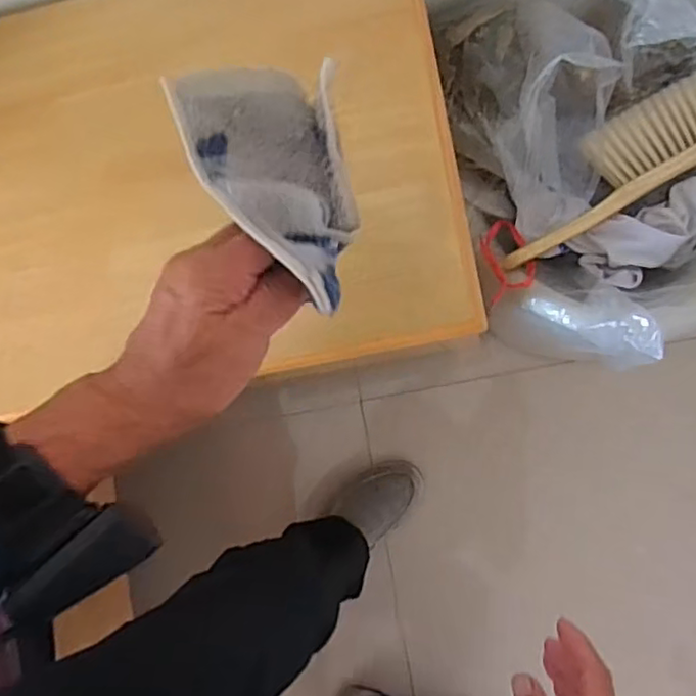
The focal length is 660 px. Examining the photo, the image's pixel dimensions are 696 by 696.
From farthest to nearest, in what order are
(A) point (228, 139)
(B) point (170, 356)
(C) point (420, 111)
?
(C) point (420, 111) > (A) point (228, 139) > (B) point (170, 356)

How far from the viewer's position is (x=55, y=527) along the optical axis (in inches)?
13.31

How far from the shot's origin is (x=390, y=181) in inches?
22.12

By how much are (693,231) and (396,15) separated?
381 mm

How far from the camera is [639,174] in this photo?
67.2 cm

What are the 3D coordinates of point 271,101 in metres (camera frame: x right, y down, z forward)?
(-0.042, -0.143, 0.386)

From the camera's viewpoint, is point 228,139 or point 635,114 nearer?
point 228,139

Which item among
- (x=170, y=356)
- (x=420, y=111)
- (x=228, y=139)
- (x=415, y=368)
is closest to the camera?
(x=170, y=356)

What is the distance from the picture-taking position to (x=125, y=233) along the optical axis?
0.635 m

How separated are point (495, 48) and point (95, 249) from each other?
46.6cm

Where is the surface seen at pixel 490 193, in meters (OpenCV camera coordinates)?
(0.173, -0.186, 0.774)

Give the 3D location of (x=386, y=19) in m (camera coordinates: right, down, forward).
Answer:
(0.037, -0.294, 0.585)

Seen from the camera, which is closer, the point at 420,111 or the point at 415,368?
the point at 420,111

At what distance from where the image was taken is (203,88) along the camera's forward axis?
372mm

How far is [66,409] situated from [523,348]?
800 millimetres

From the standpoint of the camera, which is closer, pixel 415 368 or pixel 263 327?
pixel 263 327

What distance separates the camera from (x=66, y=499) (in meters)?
0.340

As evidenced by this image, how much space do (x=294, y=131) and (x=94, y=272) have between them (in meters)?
0.327

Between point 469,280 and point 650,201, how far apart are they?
0.964ft

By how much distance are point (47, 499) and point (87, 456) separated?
2.6cm

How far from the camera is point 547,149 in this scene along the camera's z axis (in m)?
0.689

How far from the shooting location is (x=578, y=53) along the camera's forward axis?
583 mm

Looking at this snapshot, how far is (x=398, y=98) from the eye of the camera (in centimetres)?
57.6
